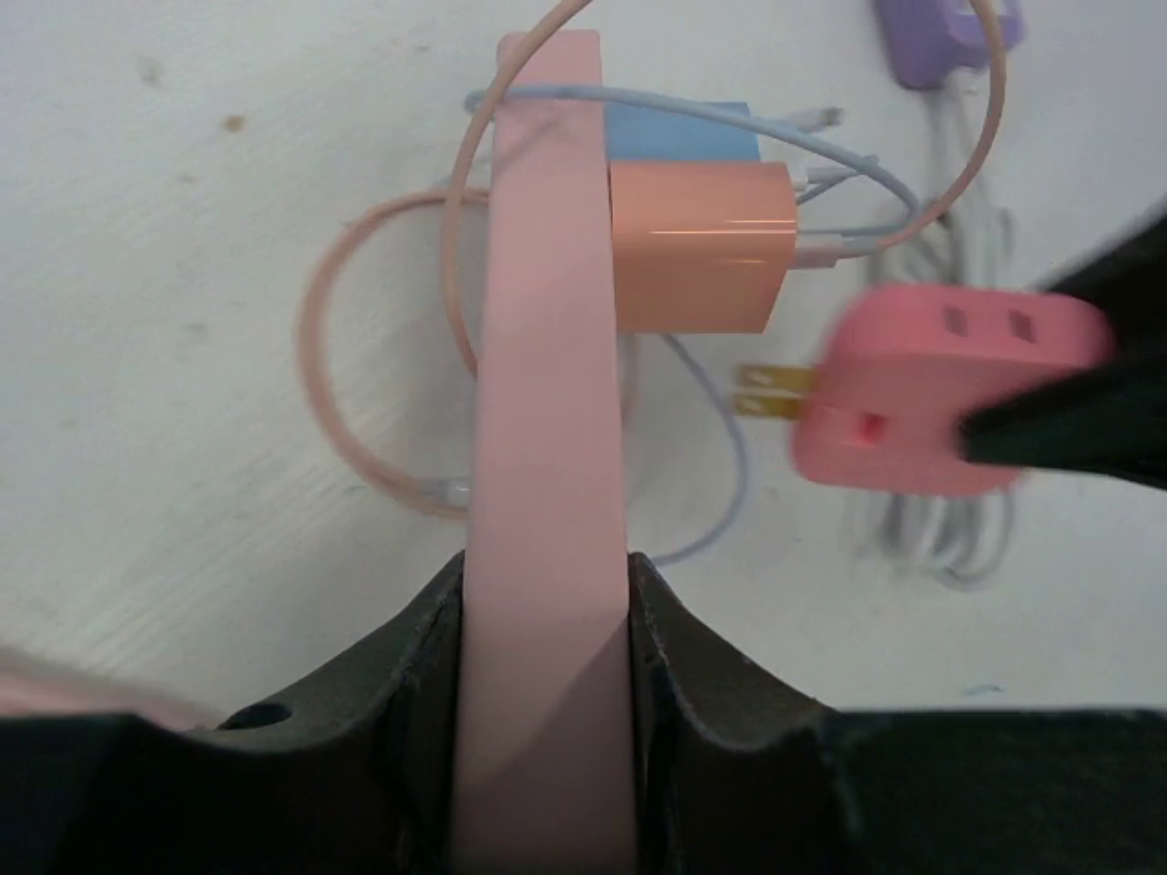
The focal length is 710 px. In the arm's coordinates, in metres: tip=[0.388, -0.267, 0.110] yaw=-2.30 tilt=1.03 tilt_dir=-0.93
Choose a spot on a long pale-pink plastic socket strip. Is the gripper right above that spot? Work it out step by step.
Long pale-pink plastic socket strip: at (544, 797)
Spot straight below the gripper: (556, 560)
Gap right in the picture ≈ -0.013 m
Gap up in the picture ≈ -0.033 m
Picture right, in the arm's axes = (cos(yaw), sin(yaw)) = (cos(-2.30), sin(-2.30)) = (-0.666, -0.746)
Picture up, in the arm's axes = (-sin(yaw), cos(yaw)) = (0.746, -0.666)
Move = gap right × picture right + gap up × picture up = -0.013 × (-0.666, -0.746) + (-0.033) × (0.746, -0.666) = (-0.016, 0.032) m
New position = tip + move = (0.388, -0.267) + (-0.016, 0.032) = (0.372, -0.235) m
Distance to move = √((-0.016)² + 0.032²) = 0.036 m
Lined up (within 0.02 m)? 0.036 ≥ 0.02, so no
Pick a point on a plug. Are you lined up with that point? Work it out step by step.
Plug: at (934, 37)
Spot straight below the gripper: (556, 560)
Gap right in the picture ≈ 0.192 m
Gap up in the picture ≈ 0.229 m
Picture right, in the arm's axes = (cos(yaw), sin(yaw)) = (cos(-2.30), sin(-2.30)) = (-0.666, -0.746)
Picture up, in the arm's axes = (-sin(yaw), cos(yaw)) = (0.746, -0.666)
Move = gap right × picture right + gap up × picture up = 0.192 × (-0.666, -0.746) + 0.229 × (0.746, -0.666) = (0.043, -0.296) m
New position = tip + move = (0.388, -0.267) + (0.043, -0.296) = (0.431, -0.563) m
Distance to move = √(0.043² + (-0.296)²) = 0.299 m
Lined up (within 0.02 m)? 0.299 ≥ 0.02, so no
